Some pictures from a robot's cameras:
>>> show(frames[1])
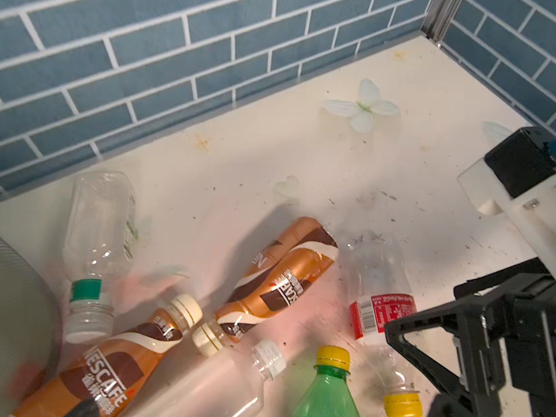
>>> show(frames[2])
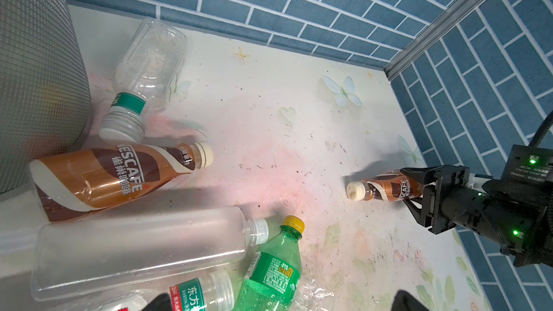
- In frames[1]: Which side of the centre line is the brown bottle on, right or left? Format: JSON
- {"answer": "left"}
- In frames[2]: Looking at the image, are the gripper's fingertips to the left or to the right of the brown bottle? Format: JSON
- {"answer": "left"}
